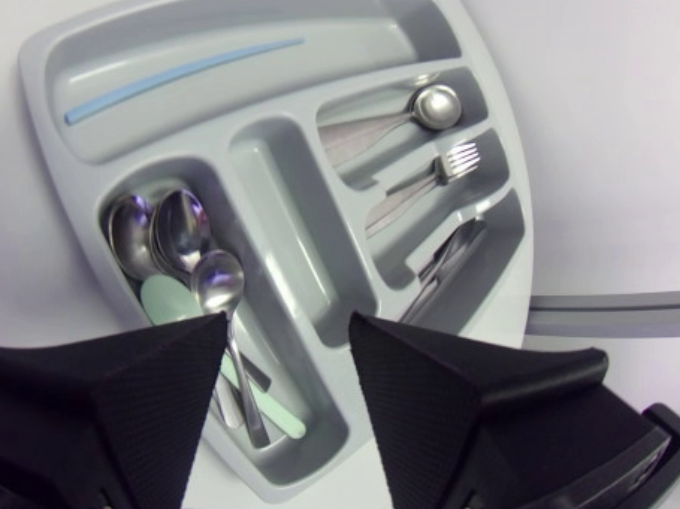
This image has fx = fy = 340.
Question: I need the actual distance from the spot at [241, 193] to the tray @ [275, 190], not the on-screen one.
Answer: 4 cm

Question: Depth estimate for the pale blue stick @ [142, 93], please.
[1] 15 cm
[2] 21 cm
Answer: 1

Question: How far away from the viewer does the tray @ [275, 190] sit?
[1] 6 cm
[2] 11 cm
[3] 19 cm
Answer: 3

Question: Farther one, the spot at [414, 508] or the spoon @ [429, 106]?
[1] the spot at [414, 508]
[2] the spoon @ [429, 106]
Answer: 2

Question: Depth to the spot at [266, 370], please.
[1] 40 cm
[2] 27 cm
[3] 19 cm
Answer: 3

